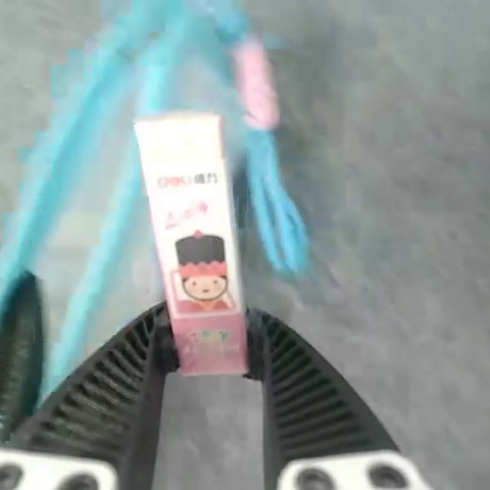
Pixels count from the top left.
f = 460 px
<question>The length of the small pink box is what?
A. 11.7 cm
B. 6.7 cm</question>
<answer>B</answer>
<question>I'm wondering whether the small pink box is less wide than 4 cm.
A. Yes
B. No</question>
<answer>A</answer>
<question>The small pink box is how far from the camera?
A. 5.2 cm
B. 2.4 cm
C. 23.6 cm
D. 11.1 cm</question>
<answer>D</answer>
